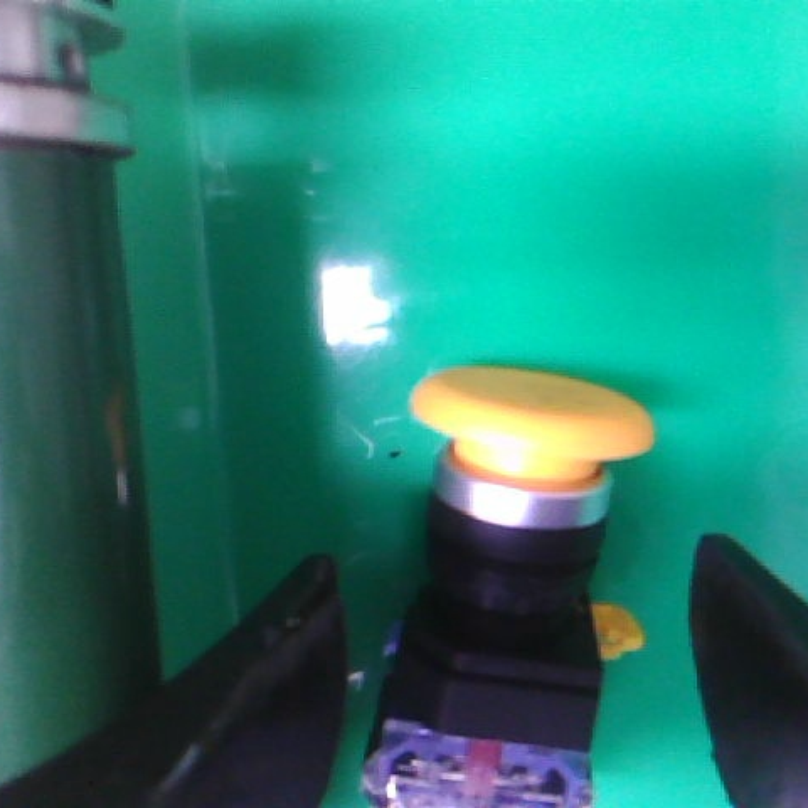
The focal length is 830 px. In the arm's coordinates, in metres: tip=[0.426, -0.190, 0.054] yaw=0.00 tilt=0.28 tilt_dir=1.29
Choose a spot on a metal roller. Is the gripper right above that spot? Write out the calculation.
Metal roller: pixel (44, 423)
Going straight down, the gripper lands at: (527, 595)
Error right in the image ≈ -0.050 m
Error up in the image ≈ 0.032 m
Image right, in the arm's axes = (cos(yaw), sin(yaw)) = (cos(0.00), sin(0.00)) = (1.000, 0.000)
Image up, in the arm's axes = (-sin(yaw), cos(yaw)) = (0.000, 1.000)
Move = error right * image right + error up * image up = -0.050 * (1.000, 0.000) + 0.032 * (0.000, 1.000) = (-0.050, 0.032) m
New position = tip + move = (0.426, -0.190) + (-0.050, 0.032) = (0.376, -0.158) m
Length of the move = sqrt((-0.050)^2 + 0.032^2) = 0.059 m
Lined up (within 0.02 m)? 0.059 >= 0.02, so no
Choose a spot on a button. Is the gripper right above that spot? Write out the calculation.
Button: pixel (532, 419)
Going straight down, the gripper lands at: (527, 595)
Error right in the image ≈ 0.002 m
Error up in the image ≈ 0.026 m
Image right, in the arm's axes = (cos(yaw), sin(yaw)) = (cos(0.00), sin(0.00)) = (1.000, 0.000)
Image up, in the arm's axes = (-sin(yaw), cos(yaw)) = (0.000, 1.000)
Move = error right * image right + error up * image up = 0.002 * (1.000, 0.000) + 0.026 * (0.000, 1.000) = (0.002, 0.026) m
New position = tip + move = (0.426, -0.190) + (0.002, 0.026) = (0.428, -0.164) m
Length of the move = sqrt(0.002^2 + 0.026^2) = 0.026 m
Lined up (within 0.02 m)? 0.026 >= 0.02, so no
